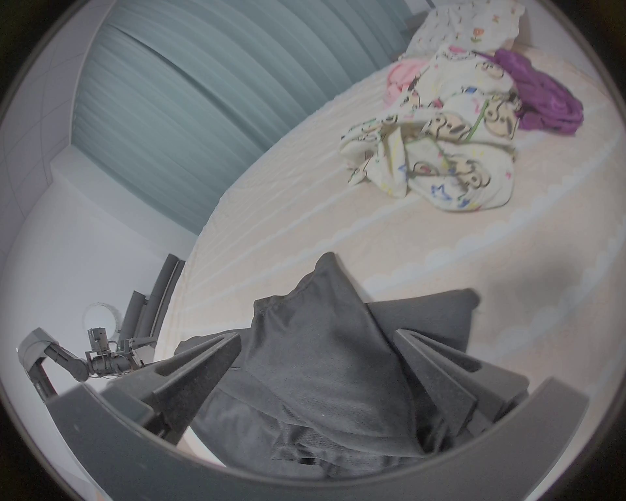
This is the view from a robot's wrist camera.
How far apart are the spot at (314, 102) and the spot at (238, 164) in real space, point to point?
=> Roughly 87 cm
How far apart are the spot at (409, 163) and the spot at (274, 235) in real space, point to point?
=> Roughly 24 cm
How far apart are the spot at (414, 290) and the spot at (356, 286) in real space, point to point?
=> Roughly 5 cm
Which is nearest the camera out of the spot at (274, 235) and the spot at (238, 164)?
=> The spot at (274, 235)
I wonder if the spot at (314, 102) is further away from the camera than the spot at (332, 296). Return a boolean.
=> True
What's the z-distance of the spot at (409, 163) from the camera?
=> Roughly 16 cm
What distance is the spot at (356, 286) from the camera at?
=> Roughly 16 cm
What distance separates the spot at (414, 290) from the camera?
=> Roughly 12 cm
